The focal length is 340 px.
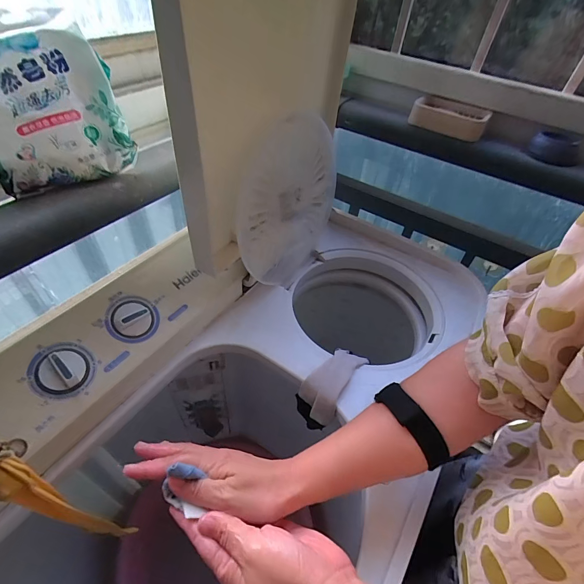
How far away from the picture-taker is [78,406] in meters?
0.36

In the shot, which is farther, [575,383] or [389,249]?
[389,249]

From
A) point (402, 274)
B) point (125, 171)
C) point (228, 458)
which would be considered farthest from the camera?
point (402, 274)

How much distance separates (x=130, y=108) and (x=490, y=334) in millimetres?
530

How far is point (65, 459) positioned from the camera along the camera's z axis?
0.38 metres

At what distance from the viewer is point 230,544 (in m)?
0.26

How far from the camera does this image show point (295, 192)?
20.93 inches

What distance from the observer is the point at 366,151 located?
0.88 metres

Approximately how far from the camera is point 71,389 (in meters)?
0.36

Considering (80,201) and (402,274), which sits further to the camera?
(402,274)

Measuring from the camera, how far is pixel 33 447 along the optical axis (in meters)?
0.34

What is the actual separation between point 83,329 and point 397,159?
73.1 cm

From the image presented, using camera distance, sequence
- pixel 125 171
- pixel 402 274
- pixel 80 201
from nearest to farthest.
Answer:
pixel 80 201 < pixel 125 171 < pixel 402 274

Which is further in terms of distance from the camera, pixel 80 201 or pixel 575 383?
pixel 80 201

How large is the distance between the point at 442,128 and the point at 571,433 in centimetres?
50.7

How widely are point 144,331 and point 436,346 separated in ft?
1.36

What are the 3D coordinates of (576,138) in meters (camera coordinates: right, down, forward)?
(0.434, -0.233, 0.515)

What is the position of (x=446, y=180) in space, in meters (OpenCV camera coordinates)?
(0.347, -0.251, 0.761)

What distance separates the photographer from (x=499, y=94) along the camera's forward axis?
550 millimetres

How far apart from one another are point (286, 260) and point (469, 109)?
40.9 centimetres

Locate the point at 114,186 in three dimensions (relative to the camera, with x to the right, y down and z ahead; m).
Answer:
(-0.203, -0.120, 0.385)

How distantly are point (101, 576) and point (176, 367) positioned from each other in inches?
23.07

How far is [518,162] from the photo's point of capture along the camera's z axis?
53.5cm
